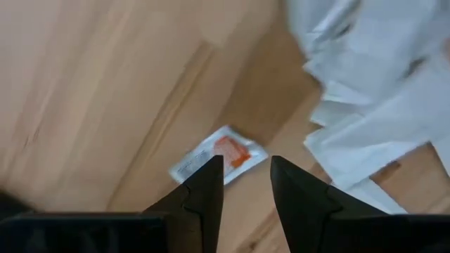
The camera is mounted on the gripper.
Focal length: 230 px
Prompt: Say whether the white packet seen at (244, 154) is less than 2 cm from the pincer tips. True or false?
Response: false

